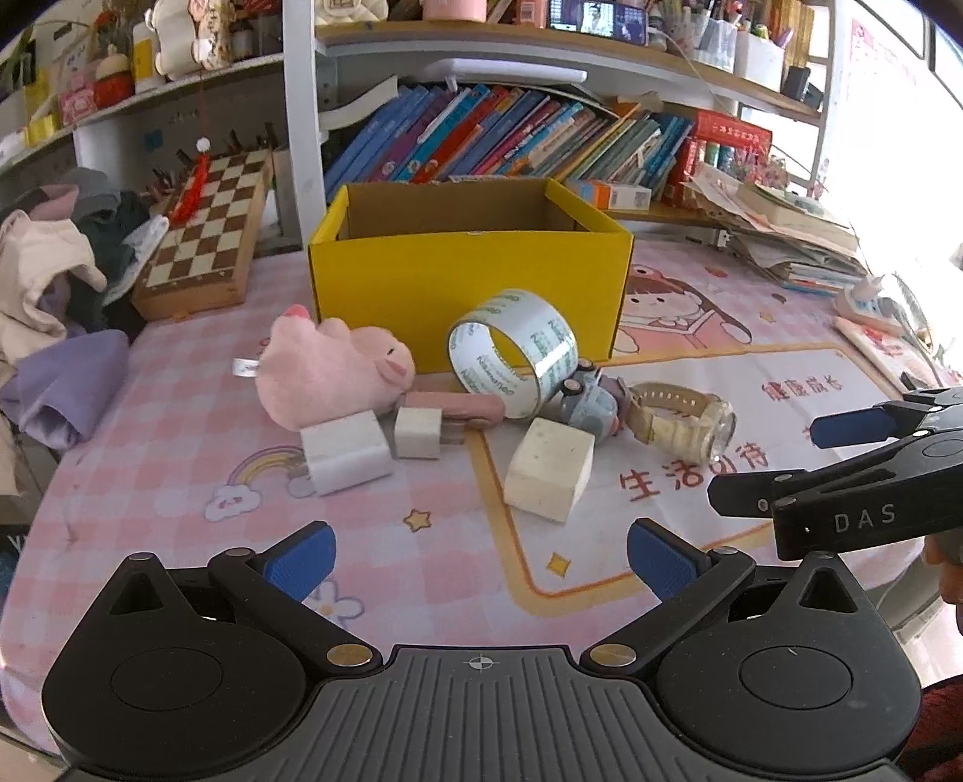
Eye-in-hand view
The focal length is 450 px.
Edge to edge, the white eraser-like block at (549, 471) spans 46 millimeters.
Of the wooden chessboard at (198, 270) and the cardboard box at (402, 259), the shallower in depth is the cardboard box.
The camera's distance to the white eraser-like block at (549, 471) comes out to 249 millimeters.
